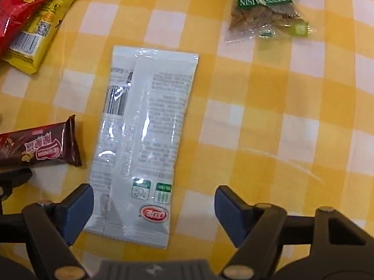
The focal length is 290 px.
- Width of the flat white pouch at (140, 140) please.
- 55 mm
- What's the biggest dimension of the flat white pouch at (140, 140)?
- 136 mm
